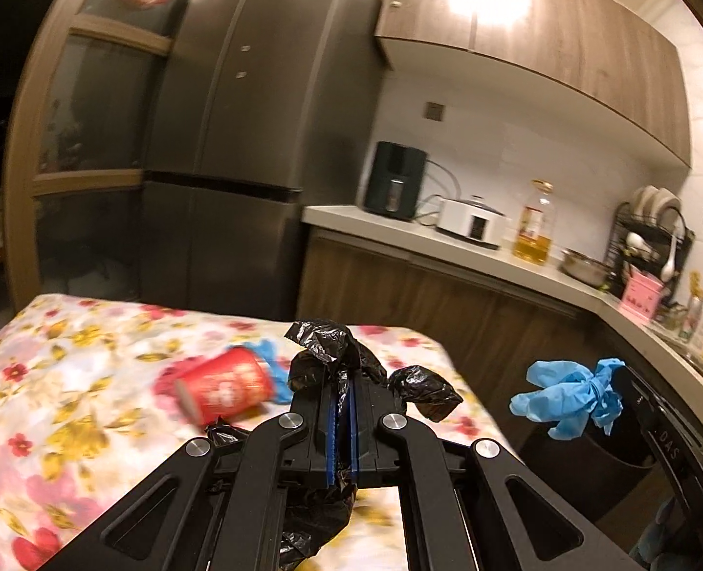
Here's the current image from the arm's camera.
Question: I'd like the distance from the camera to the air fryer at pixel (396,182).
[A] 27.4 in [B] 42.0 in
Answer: B

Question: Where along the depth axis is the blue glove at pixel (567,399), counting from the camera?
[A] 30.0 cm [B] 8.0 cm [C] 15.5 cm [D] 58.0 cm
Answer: C

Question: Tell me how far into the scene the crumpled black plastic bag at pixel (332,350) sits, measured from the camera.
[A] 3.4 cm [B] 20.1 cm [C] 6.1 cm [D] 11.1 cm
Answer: D

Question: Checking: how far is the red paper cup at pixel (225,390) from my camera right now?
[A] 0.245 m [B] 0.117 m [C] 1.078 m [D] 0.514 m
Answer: A

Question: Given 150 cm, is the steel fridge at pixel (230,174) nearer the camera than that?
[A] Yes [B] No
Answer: A

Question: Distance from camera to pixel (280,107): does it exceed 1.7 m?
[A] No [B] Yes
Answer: A

